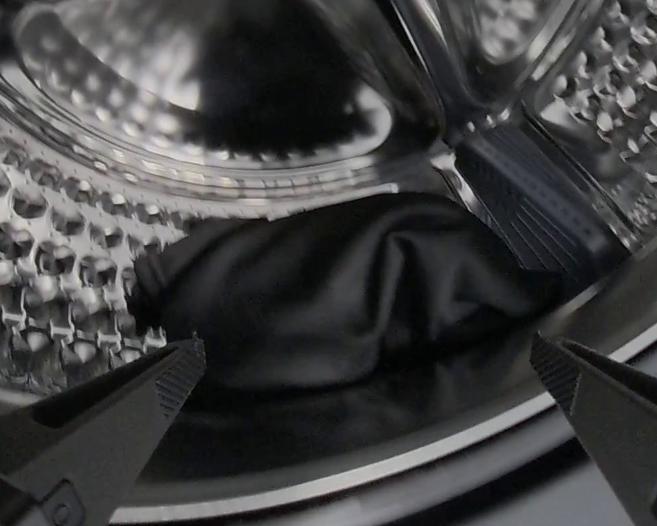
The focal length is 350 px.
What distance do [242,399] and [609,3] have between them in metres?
0.356

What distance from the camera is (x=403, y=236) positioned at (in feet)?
0.520

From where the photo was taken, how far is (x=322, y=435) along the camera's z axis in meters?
0.121

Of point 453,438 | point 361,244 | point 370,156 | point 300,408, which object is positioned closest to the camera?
point 453,438

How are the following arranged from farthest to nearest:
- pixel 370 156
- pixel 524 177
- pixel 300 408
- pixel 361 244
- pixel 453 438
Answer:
pixel 370 156
pixel 524 177
pixel 361 244
pixel 300 408
pixel 453 438

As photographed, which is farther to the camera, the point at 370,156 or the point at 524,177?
the point at 370,156

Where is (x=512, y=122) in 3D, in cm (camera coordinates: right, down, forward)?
(16.6, -12.0, 26.8)

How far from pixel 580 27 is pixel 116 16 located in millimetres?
340

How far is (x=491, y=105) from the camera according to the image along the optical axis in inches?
10.43

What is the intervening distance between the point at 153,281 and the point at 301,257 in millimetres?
89

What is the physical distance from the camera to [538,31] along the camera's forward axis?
0.214m

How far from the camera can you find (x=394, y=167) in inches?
11.77

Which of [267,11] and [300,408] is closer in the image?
[300,408]

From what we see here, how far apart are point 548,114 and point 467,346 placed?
8.88 inches

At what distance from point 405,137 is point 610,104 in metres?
0.176

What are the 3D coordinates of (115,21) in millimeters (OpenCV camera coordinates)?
(-131, -132, 154)

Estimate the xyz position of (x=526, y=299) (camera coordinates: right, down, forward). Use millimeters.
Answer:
(93, 21, 154)

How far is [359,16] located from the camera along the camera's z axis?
17.3cm

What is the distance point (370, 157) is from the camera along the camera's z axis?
11.54 inches

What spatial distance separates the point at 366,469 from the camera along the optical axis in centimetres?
10.8

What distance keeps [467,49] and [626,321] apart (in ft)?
0.703

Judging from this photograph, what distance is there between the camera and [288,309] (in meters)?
0.156

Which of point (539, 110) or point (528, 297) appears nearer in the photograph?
point (528, 297)
